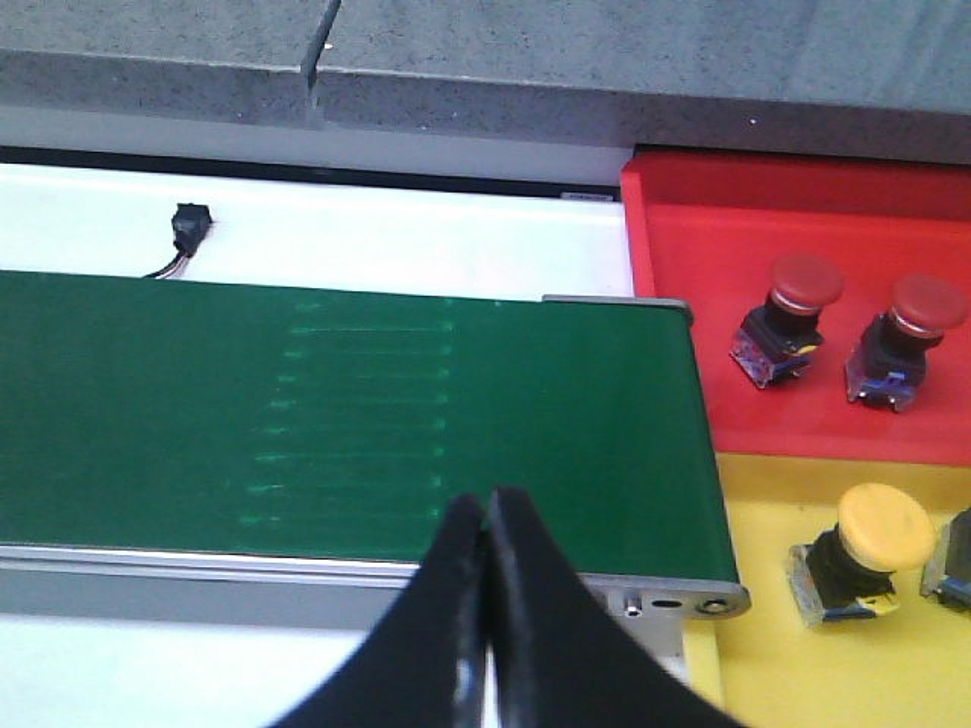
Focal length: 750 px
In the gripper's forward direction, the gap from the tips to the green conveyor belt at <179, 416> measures 204 millimetres.
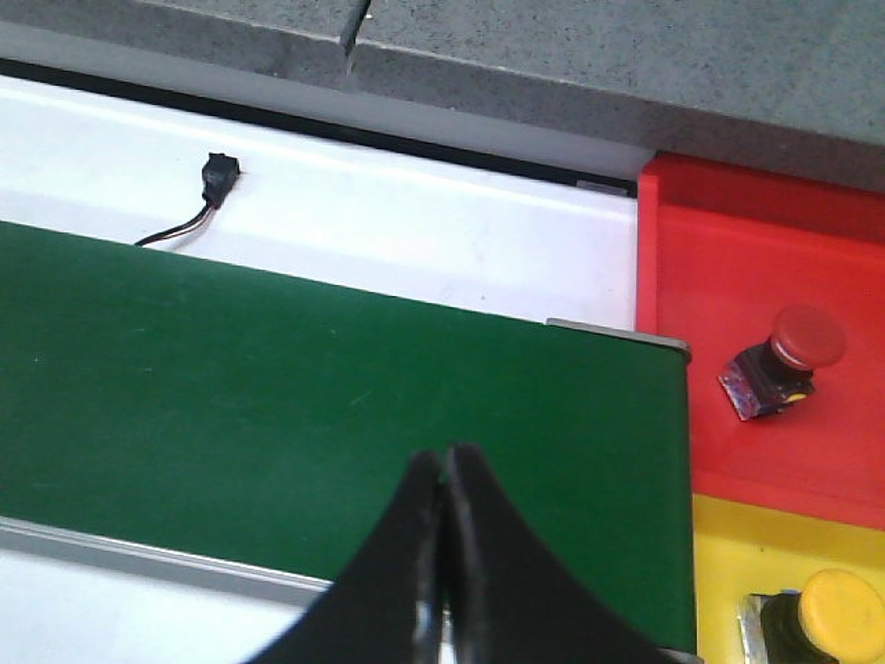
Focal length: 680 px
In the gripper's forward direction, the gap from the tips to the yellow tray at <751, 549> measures 212 millimetres.
